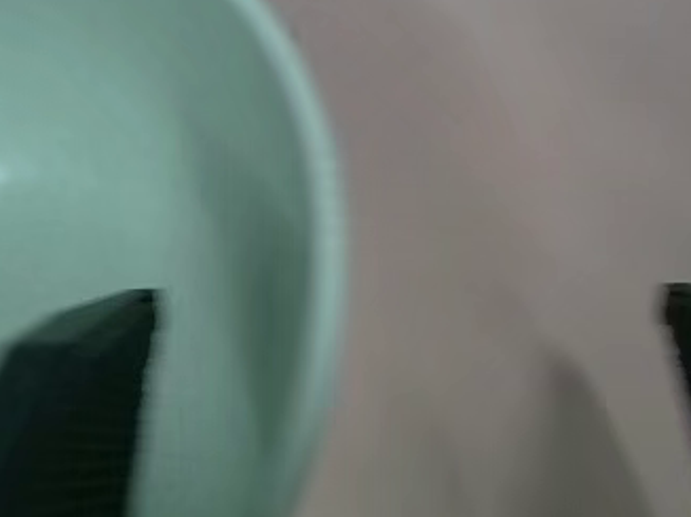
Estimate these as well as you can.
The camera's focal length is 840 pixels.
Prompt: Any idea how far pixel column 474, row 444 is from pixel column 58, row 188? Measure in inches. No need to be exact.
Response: 4 inches

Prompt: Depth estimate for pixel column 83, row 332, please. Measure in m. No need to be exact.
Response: 0.08 metres

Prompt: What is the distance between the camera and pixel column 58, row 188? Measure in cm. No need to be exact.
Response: 16 centimetres

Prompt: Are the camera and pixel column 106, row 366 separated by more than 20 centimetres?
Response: no

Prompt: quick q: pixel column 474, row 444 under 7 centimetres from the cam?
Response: no

